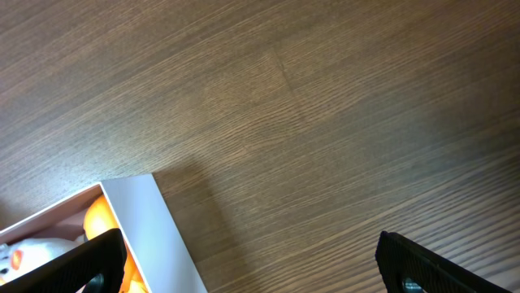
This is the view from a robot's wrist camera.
Moving straight along its axis, the tool tip reaches the level of the orange toy at (100, 222) after 126 millimetres.
The sideways correction needed to align the end effector with the orange toy at (100, 222) is 153 millimetres to the left.
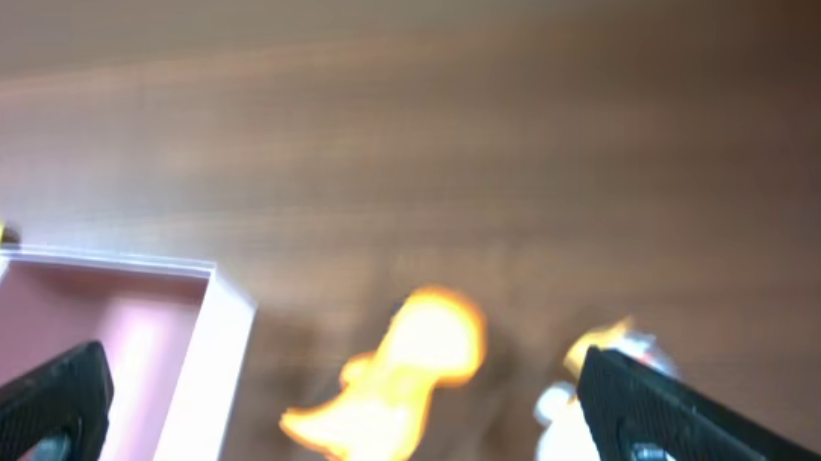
Moving straight along its axis, the tool tip reaches the level of the orange toy at (364, 428) after 150 millimetres.
The sideways correction needed to align the end effector with the orange toy at (364, 428) is 3 millimetres to the right.
